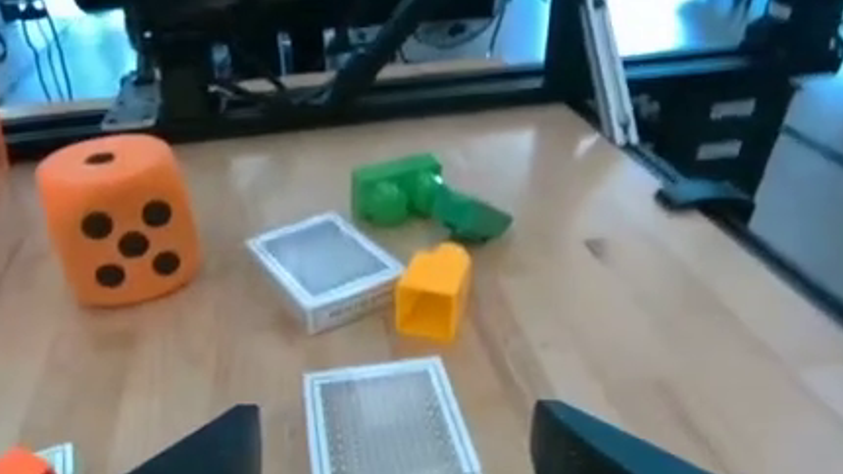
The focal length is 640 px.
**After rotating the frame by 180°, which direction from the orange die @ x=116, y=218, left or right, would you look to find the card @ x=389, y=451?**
left

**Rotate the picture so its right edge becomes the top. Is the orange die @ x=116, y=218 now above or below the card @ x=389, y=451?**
below

